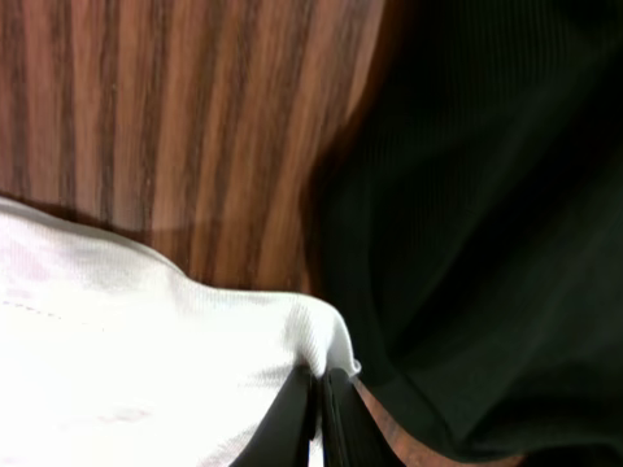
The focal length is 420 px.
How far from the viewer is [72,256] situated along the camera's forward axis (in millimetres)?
83

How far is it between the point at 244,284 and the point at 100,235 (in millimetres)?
30

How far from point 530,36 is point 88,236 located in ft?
0.279

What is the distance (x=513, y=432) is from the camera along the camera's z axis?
0.105m

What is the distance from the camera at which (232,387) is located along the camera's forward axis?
10.1cm

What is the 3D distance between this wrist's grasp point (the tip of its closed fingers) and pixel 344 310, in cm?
1.9

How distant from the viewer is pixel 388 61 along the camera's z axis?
0.076 meters

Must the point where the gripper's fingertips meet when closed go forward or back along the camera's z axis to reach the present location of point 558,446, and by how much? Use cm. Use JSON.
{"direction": "forward", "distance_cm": 2.0}

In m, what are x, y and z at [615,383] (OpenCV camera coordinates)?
(0.081, 0.040, 0.109)

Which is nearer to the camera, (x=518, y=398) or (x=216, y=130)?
(x=216, y=130)

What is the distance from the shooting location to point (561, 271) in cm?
8.6

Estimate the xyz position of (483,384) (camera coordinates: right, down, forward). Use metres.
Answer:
(0.040, 0.036, 0.098)

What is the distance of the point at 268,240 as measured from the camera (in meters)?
0.088

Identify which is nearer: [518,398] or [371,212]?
[371,212]

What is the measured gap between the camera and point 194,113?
0.076 metres

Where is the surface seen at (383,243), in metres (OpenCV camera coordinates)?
(0.014, 0.002, 0.084)

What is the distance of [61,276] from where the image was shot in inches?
3.34

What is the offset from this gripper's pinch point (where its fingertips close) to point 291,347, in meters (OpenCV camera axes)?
(-0.006, -0.009, 0.002)

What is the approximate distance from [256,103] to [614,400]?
0.386 ft

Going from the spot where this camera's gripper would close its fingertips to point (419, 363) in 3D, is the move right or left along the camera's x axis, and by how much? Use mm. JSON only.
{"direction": "right", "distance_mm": 23}

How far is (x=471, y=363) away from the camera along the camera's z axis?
9.4cm

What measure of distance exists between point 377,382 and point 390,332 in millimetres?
14

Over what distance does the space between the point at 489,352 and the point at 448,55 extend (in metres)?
0.064
